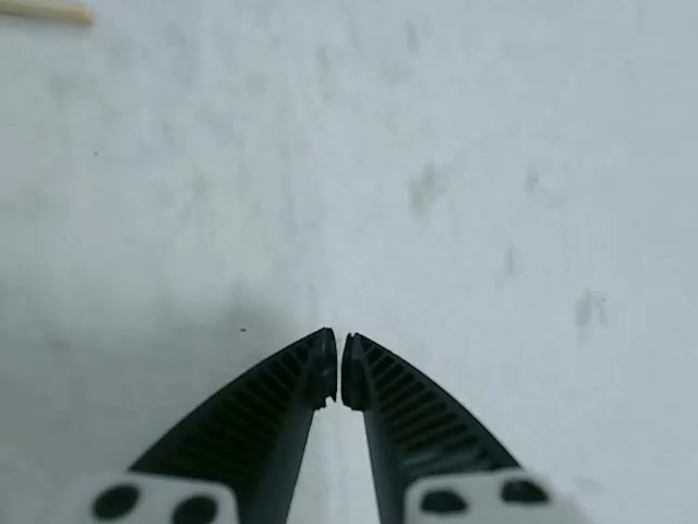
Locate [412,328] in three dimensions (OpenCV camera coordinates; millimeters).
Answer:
(19, 24, 182)

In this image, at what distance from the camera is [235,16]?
17.1 cm

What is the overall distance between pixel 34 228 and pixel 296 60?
0.101 metres

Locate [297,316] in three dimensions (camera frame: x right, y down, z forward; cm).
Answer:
(-2.2, 1.8, 16.5)

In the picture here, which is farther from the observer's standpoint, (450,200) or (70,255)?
(450,200)

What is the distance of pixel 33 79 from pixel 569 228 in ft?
0.673

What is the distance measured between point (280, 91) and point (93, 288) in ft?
0.293

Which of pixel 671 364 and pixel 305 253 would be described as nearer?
pixel 305 253

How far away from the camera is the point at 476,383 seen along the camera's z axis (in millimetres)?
189

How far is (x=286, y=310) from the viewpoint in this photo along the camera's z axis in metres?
0.164

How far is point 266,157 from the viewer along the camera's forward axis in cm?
16.9

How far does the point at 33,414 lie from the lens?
0.135 metres

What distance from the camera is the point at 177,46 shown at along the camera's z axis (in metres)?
0.163

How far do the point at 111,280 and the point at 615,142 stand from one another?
219mm

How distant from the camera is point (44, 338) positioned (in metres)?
0.139

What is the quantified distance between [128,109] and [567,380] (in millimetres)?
193

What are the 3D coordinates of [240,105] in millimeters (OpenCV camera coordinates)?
(-41, -53, 168)

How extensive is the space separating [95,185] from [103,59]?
41 millimetres

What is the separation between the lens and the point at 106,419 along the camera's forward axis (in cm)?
14.1

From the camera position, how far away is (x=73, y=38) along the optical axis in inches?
5.99

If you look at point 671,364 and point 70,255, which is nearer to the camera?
point 70,255
